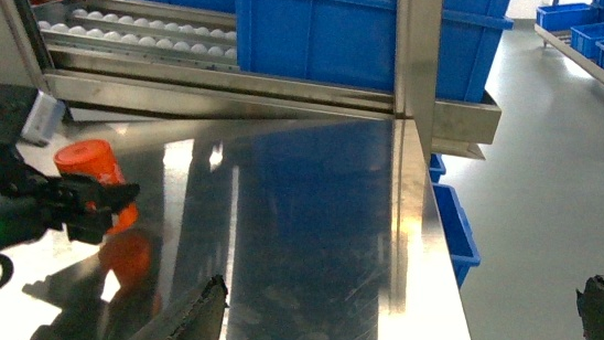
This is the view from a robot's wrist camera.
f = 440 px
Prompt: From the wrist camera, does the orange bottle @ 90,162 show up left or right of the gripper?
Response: Confirmed: left.

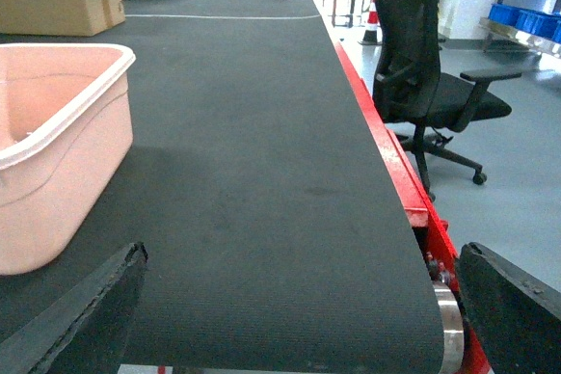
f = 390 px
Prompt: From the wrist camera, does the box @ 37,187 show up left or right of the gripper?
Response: Confirmed: left.

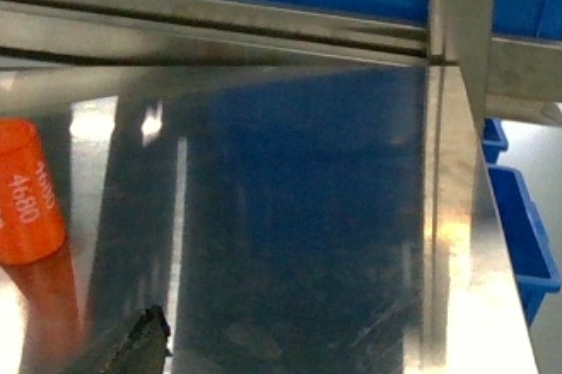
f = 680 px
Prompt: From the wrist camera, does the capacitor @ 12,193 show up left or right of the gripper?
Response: Confirmed: left.

